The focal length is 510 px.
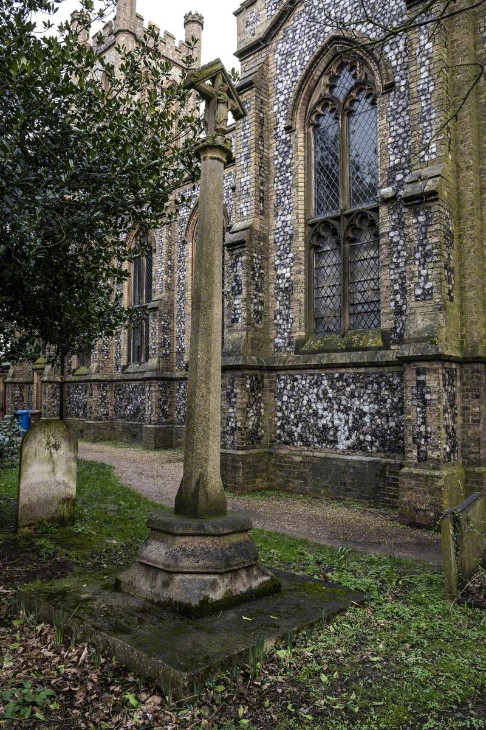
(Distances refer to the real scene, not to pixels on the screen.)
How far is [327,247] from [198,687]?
889cm

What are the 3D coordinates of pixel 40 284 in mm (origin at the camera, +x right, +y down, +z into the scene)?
(-2504, -995, 6352)

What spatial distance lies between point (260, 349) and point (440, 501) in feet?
15.5

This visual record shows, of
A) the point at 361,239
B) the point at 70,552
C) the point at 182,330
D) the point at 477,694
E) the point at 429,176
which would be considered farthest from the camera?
the point at 182,330

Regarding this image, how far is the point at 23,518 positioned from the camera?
20.8ft

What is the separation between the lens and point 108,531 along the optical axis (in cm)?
690

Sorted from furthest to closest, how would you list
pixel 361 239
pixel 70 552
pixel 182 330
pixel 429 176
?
1. pixel 182 330
2. pixel 361 239
3. pixel 429 176
4. pixel 70 552

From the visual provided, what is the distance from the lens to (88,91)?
20.6 feet

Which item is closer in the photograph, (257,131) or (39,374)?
(257,131)

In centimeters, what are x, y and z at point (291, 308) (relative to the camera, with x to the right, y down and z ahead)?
(101, -117, 1066)

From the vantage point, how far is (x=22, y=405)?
90.3 feet

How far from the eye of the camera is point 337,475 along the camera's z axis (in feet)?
31.4

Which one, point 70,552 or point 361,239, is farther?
point 361,239

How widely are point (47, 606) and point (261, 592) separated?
1.64 m

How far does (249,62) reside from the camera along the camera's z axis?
38.2ft

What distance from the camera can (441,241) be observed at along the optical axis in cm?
799

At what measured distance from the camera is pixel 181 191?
57.9ft

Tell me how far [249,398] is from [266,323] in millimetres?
1671

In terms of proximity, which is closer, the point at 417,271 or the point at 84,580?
the point at 84,580

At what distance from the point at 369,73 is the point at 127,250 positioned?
237 inches

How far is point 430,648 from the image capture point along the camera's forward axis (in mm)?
3648

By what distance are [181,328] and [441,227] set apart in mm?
11397

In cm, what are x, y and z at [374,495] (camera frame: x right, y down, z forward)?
(230, 227, 897)
